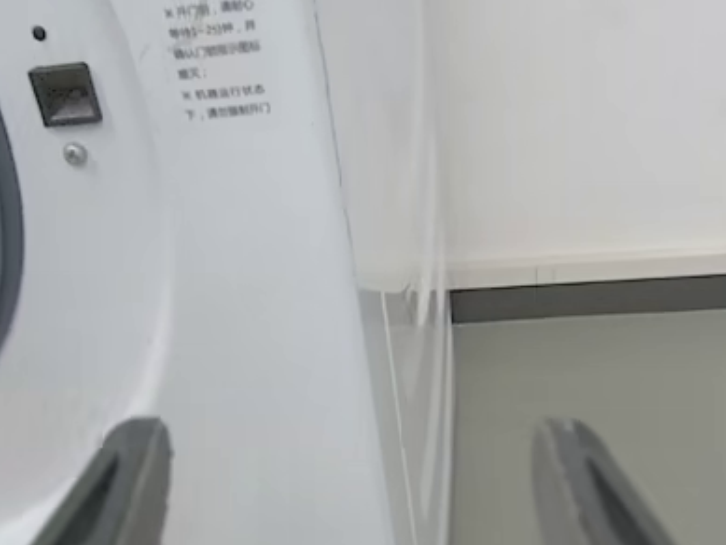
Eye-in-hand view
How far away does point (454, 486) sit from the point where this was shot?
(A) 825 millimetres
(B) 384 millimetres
A
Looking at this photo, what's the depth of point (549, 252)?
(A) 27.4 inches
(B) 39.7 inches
B
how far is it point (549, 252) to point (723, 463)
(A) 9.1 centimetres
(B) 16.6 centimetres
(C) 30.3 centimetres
C
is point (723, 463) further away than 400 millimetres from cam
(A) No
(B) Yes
B
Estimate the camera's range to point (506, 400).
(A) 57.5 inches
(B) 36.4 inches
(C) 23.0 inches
B
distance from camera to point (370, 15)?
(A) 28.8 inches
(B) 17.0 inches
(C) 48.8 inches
B
